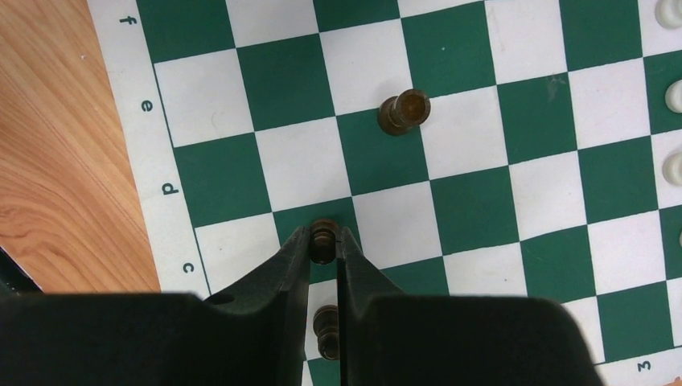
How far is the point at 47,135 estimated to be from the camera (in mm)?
151

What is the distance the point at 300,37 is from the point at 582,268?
175 mm

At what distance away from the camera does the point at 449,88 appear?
0.516 ft

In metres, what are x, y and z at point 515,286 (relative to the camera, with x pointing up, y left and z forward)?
(-0.047, -0.087, 0.169)

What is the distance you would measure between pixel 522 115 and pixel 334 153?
90mm

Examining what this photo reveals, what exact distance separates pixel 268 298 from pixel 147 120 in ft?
0.384

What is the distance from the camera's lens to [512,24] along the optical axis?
0.512ft

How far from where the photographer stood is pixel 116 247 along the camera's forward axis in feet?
0.516

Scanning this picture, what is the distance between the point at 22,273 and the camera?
0.515ft

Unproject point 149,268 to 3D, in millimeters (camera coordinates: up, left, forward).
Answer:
(-36, 87, 159)

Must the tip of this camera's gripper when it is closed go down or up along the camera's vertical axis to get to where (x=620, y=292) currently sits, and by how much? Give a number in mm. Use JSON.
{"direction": "down", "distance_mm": 32}

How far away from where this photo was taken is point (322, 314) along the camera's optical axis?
0.162 metres

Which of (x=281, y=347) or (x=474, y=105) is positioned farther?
(x=474, y=105)

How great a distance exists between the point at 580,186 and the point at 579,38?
0.228 ft

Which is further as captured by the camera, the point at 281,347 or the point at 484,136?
the point at 484,136

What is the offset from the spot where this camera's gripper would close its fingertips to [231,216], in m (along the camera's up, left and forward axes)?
(0.008, 0.043, 0.009)

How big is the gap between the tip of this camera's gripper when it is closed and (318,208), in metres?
0.016

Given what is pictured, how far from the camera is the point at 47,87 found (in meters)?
0.149

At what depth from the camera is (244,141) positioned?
0.155 metres

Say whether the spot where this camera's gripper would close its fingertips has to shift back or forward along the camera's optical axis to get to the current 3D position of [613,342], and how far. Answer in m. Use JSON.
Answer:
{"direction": "forward", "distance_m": 0.026}

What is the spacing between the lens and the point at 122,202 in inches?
6.11

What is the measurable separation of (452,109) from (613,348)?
0.148 m

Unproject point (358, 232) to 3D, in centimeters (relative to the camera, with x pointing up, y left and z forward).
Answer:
(-2.0, -1.0, 16.2)

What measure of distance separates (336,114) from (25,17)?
0.452 feet

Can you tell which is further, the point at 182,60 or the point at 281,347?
the point at 182,60
